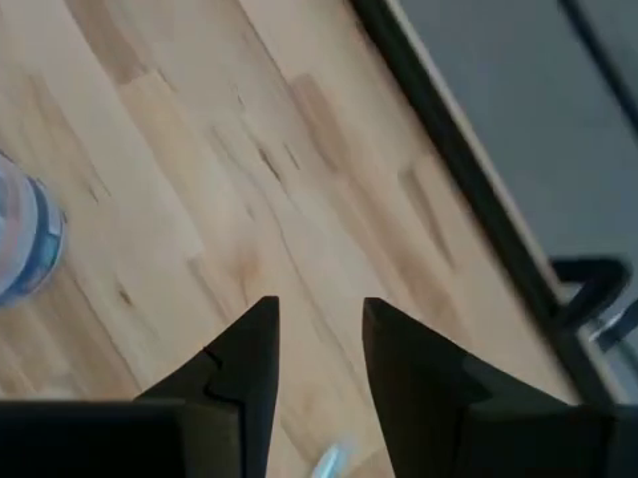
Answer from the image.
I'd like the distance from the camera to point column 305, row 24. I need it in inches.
Around 15.3 inches.
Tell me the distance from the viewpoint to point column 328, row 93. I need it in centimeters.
Roughly 38.8 centimeters from the viewpoint.
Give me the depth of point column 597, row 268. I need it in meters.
I'd estimate 0.425 meters.
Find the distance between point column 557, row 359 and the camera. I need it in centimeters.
Approximately 42.0 centimeters.
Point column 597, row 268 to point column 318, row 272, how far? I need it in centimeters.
About 26.7 centimeters, straight-line.
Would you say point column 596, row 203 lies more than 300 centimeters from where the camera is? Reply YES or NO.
NO
